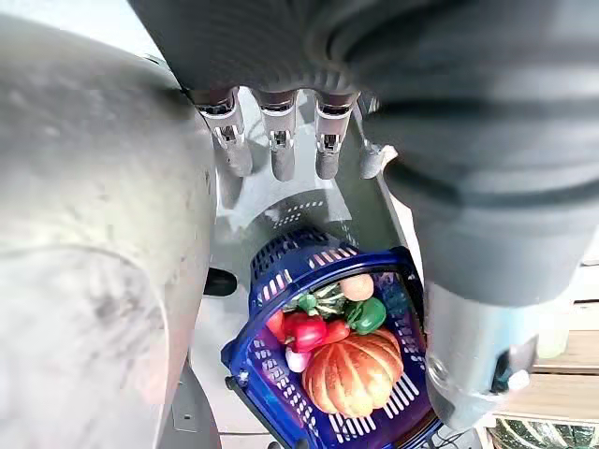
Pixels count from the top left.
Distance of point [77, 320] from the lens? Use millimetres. Approx. 55 mm
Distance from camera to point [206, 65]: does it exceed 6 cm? Yes
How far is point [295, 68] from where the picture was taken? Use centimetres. Approx. 6.9 cm
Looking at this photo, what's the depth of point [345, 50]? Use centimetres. Approx. 5.3 cm
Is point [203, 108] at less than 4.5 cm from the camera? No
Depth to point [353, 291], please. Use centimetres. Approx. 50.3 cm
